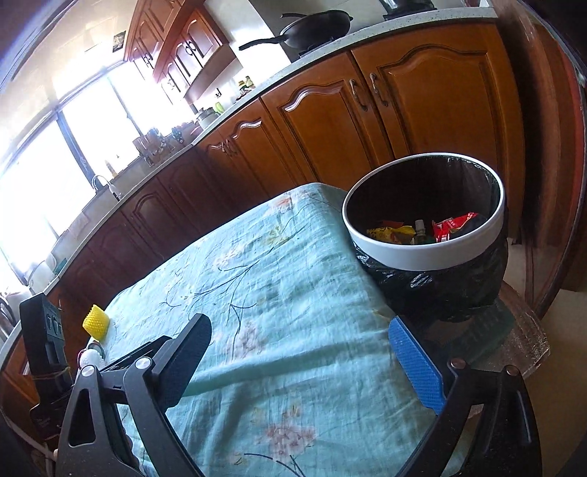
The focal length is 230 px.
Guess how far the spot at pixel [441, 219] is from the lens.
32.1 cm
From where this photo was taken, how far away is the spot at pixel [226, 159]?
132.0 cm
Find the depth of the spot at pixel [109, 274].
116.4 cm
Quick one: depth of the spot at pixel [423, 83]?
42.1 cm
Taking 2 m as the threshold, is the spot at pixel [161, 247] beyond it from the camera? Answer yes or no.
No
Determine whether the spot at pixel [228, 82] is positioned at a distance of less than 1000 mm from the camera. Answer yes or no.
No
